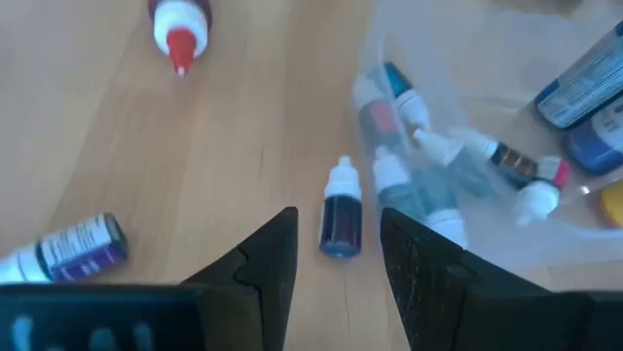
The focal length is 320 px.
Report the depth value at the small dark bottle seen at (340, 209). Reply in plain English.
Estimated at 5.5 inches.
